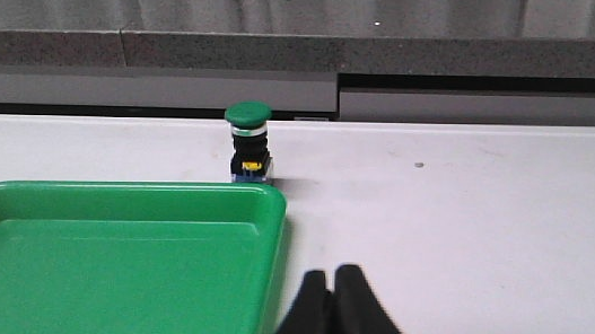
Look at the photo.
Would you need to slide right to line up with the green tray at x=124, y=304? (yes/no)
No.
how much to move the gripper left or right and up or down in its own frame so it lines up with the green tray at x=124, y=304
Left: 13.6 cm, down: 14.6 cm.
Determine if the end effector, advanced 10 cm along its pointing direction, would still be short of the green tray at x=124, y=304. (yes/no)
Yes.
